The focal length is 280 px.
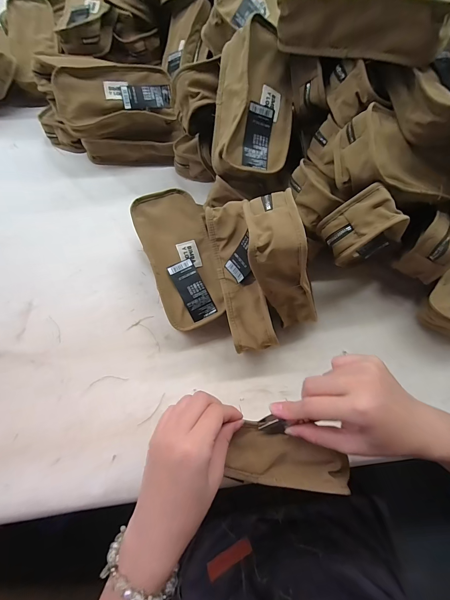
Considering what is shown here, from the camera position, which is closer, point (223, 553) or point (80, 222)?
point (223, 553)

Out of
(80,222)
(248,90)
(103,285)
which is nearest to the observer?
(248,90)

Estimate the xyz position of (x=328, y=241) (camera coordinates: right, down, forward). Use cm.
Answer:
(12.4, -7.0, 33.4)

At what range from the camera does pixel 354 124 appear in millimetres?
311

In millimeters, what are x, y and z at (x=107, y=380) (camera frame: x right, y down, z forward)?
(-158, 108, 375)

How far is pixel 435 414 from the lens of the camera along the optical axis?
0.252 meters

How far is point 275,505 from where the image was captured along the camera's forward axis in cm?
45.2

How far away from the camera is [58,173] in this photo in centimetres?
53.6

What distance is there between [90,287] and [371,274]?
457 mm

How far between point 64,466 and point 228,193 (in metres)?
0.402

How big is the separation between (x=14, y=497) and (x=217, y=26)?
679 millimetres

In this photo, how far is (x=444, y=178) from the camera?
1.203 ft

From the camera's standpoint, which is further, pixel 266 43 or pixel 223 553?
pixel 223 553

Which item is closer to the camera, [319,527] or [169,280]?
[169,280]

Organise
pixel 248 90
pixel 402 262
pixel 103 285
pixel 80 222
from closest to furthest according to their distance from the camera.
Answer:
pixel 248 90 → pixel 402 262 → pixel 103 285 → pixel 80 222

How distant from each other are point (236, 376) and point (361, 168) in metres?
0.292

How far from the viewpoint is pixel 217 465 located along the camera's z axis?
0.792 feet

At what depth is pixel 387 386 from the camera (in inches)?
9.25

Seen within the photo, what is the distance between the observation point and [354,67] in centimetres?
32.6

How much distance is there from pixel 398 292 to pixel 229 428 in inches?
13.94

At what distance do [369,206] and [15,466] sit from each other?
0.505 meters

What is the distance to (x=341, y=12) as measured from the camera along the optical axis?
11.69 inches

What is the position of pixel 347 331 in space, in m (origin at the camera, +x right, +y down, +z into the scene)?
(0.187, 0.049, 0.426)
